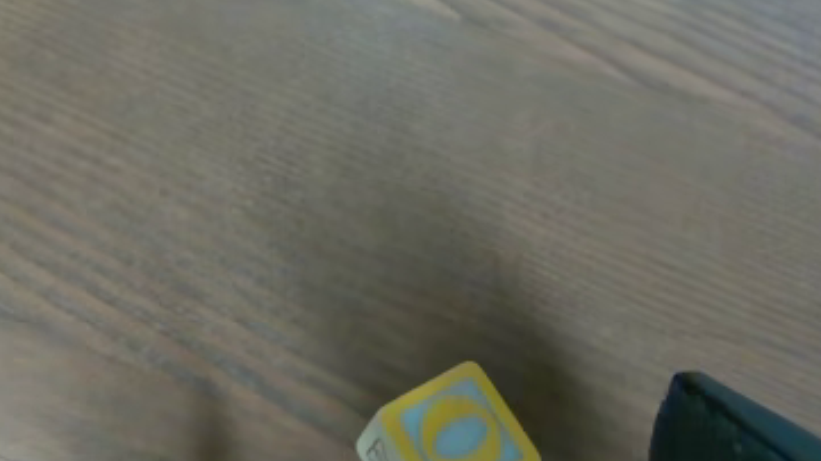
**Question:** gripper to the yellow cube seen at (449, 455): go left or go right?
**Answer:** right

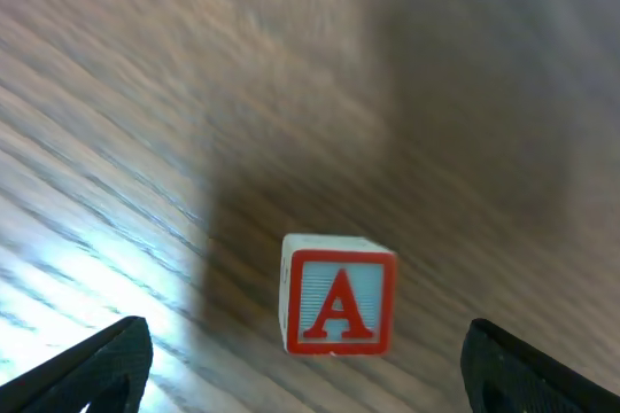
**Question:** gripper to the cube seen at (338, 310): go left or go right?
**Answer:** right

